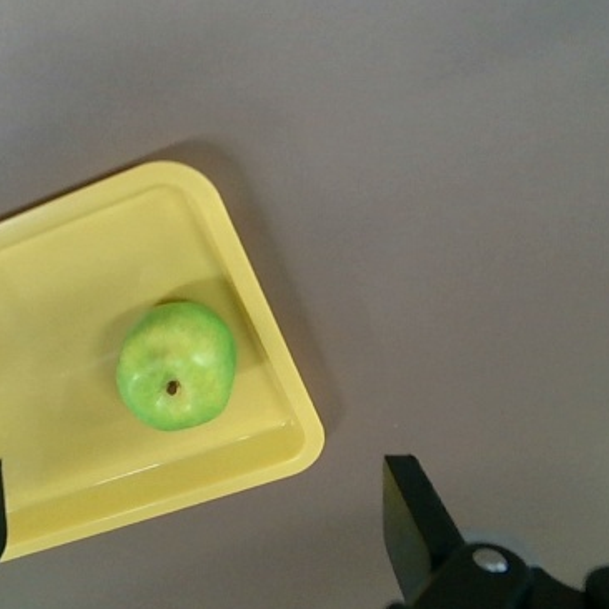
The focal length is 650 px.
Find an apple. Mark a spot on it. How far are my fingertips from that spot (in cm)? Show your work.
Where the fingertips would meet: pixel (194, 470), depth ≈ 16.4 cm
Apple: pixel (178, 363), depth ≈ 39.6 cm
Forward = object depth - fingertip depth = 39.6 - 16.4 = 23.2 cm
Right of the fingertips ≈ -2.5 cm
Down from the fingertips ≈ 1.9 cm
Straight-line distance = √(forward² + right² + down²) = √(23.2² + (-2.5)² + 1.9²) = 23.4 cm
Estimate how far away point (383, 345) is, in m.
0.47
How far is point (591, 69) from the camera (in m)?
0.39
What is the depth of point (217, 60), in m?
0.39
